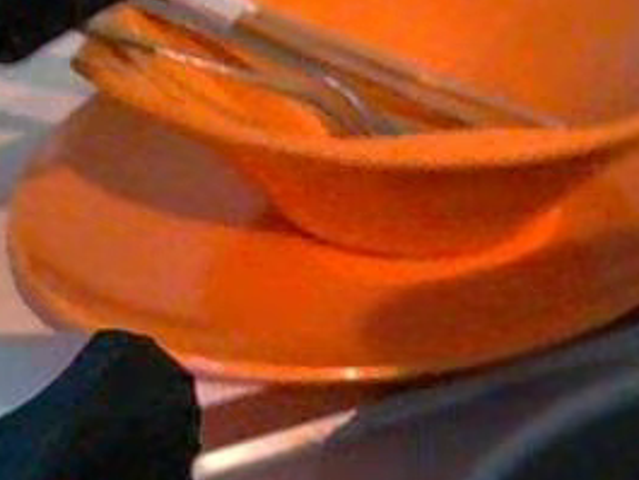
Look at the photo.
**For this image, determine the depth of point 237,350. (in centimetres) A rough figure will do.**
The estimated depth of point 237,350 from the camera is 24 cm.

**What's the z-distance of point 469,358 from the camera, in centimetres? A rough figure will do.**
The range from the camera to point 469,358 is 23 cm.

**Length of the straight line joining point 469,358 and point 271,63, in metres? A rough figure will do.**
Measured point to point, point 469,358 and point 271,63 are 0.14 m apart.

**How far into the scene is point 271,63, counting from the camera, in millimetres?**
The camera sees point 271,63 at a depth of 331 mm.

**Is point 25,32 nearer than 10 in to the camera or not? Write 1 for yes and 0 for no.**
1

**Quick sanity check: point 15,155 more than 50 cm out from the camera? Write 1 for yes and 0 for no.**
0

